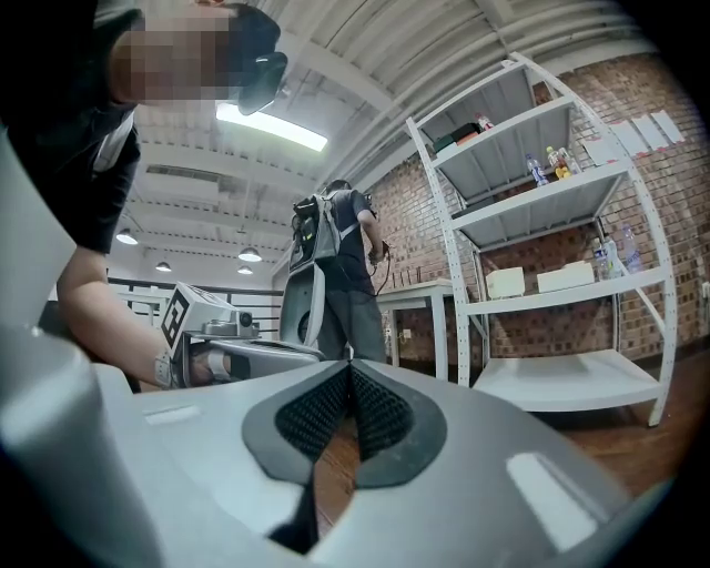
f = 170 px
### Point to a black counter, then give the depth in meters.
Can't see any black counter.

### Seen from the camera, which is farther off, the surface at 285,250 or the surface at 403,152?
surface at 285,250

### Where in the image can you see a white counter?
427,294

